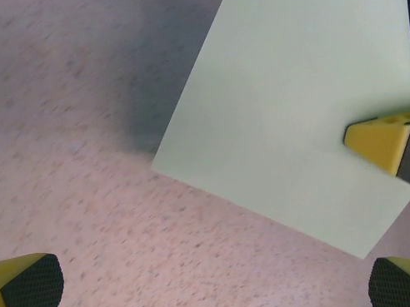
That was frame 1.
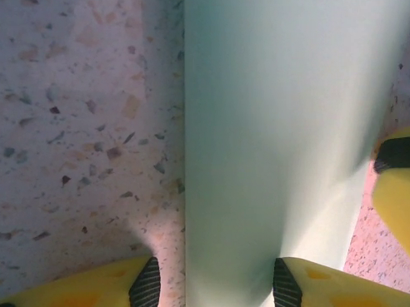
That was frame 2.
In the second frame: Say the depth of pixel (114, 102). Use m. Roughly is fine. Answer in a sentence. It's 0.07 m away.
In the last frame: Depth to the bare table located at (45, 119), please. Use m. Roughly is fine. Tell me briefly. 0.06 m.
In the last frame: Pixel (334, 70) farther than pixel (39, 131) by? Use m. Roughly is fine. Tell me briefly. About 0.04 m further away.
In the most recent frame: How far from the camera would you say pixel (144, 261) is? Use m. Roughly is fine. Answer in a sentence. I'd say 0.08 m.
